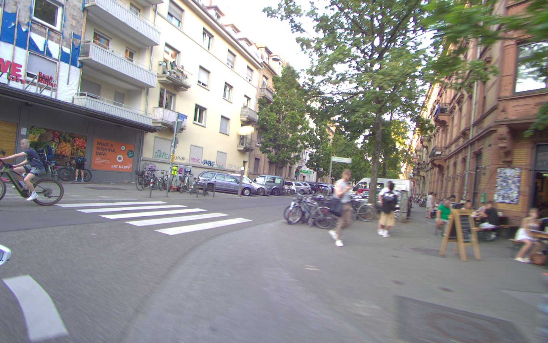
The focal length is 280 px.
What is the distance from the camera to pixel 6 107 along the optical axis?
41.1ft

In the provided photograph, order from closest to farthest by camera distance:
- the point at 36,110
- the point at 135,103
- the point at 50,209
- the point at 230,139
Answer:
the point at 50,209 < the point at 36,110 < the point at 135,103 < the point at 230,139

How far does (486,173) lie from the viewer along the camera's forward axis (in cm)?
1276

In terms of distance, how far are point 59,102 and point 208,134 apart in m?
14.0

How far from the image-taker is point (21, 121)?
42.8 ft

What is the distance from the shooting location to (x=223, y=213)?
1053cm

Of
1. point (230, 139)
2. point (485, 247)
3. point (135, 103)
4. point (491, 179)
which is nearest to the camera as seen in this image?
point (485, 247)

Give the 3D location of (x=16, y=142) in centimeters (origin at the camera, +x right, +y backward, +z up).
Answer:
(-1190, -1294, 160)

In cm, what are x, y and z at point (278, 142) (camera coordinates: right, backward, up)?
(37, -2768, 351)

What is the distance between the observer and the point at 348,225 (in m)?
7.03

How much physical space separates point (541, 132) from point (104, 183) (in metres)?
20.9

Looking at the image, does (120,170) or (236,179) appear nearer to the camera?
(120,170)

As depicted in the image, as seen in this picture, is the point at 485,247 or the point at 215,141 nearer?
the point at 485,247

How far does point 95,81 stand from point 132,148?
4.30m

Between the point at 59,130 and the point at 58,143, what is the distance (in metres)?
0.61

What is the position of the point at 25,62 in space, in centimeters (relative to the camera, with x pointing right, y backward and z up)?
(-1156, -1305, 520)

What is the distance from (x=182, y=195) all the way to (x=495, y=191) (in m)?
14.9

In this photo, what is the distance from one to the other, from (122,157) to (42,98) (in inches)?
245

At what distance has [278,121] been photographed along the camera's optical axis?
31.8 meters

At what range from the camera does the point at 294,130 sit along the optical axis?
3175 centimetres

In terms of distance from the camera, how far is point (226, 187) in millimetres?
20941

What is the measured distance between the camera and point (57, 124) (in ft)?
47.3

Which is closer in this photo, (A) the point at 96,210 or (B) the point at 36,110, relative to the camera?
(A) the point at 96,210
